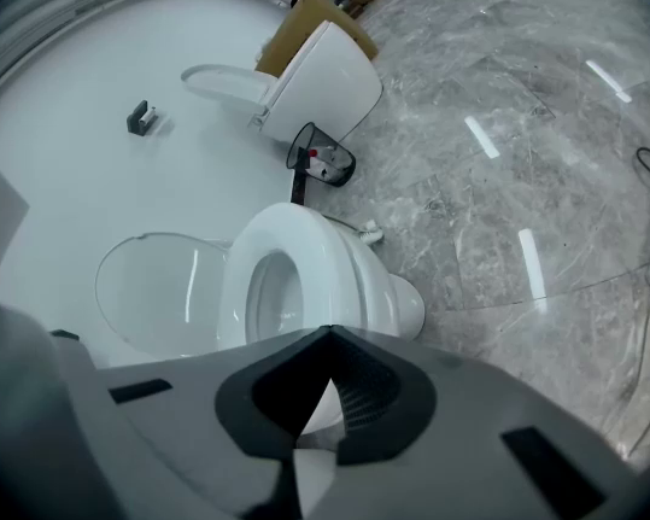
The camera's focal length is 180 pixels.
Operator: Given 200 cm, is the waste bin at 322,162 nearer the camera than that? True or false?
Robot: True.
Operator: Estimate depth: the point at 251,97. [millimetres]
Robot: 694 mm.
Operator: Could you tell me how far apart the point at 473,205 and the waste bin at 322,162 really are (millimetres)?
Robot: 640 mm.
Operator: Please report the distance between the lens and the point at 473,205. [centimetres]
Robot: 37.9 cm.
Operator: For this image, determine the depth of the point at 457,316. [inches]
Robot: 15.2 in.
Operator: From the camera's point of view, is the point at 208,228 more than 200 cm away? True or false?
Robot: False.
